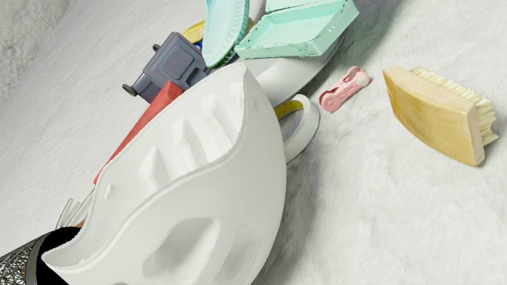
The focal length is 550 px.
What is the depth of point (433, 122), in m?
0.42
